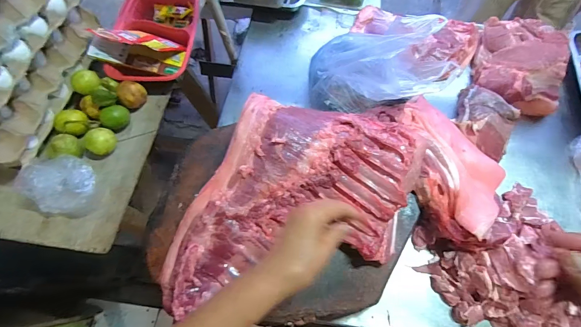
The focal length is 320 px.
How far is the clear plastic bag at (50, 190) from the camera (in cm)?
48.8
